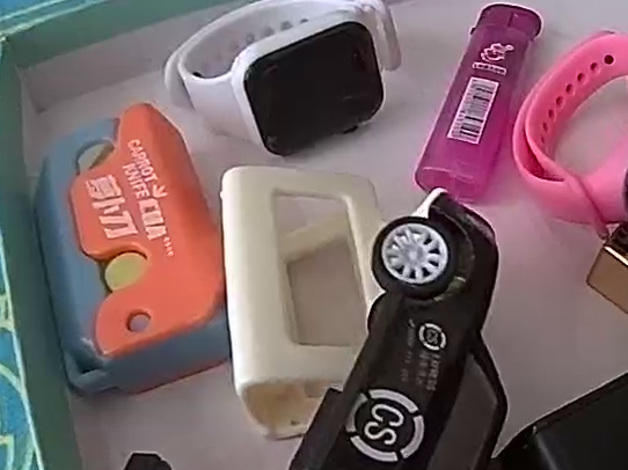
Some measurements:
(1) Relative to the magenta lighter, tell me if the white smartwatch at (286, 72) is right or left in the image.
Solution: left
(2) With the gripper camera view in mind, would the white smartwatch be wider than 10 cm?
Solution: no
